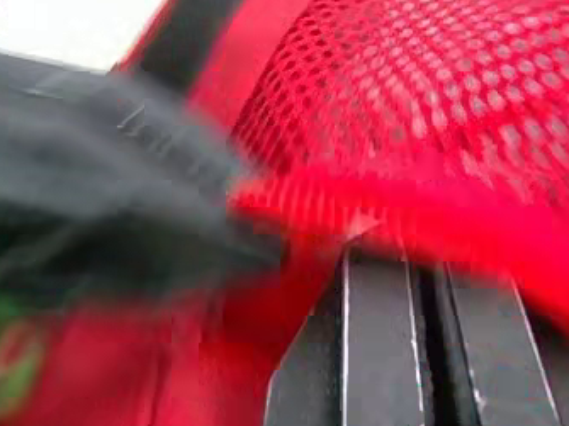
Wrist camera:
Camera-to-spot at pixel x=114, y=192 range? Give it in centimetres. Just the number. 8.8
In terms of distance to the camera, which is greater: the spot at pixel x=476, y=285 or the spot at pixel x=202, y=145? spot at pixel x=202, y=145
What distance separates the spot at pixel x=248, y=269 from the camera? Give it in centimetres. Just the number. 8.8
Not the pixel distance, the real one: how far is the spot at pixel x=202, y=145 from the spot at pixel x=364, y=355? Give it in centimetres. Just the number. 4.1
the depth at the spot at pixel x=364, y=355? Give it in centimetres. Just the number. 6.4
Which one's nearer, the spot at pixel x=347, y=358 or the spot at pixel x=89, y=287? spot at pixel x=347, y=358
